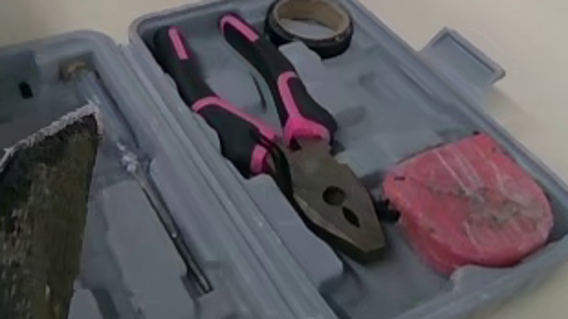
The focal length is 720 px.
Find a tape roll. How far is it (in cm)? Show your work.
Position in the image: (290, 11)
Edges: (268, 11), (352, 36)
Span in pixels = sqrt((352 - 268)^2 + (36 - 11)^2) = 88 px
Real span ≈ 4.4 cm
Distance = focal length * real span / span in pixels = 720 * 4.4 / 88 = 36.0 cm
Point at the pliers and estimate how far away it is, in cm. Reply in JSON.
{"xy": [332, 198], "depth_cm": 26.8}
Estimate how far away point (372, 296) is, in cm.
24.0
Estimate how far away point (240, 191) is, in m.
0.26
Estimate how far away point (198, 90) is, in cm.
30.8
